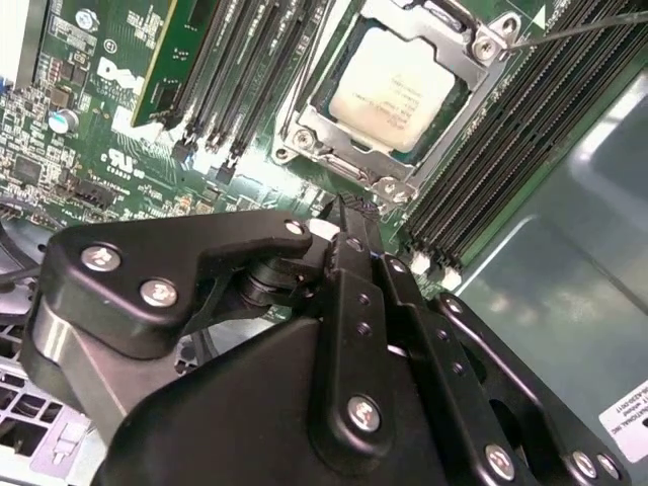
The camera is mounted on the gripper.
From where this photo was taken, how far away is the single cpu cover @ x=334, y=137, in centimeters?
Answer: ~17.7 centimeters.
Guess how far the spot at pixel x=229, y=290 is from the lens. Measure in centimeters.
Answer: ~10.7 centimeters.
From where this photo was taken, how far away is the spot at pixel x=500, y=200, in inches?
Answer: ~7.9 inches.
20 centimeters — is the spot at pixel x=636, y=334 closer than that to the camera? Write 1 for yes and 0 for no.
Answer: 1
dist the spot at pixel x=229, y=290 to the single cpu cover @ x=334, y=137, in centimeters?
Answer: ~9.7 centimeters.
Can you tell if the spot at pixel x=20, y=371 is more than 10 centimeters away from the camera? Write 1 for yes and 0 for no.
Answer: 1
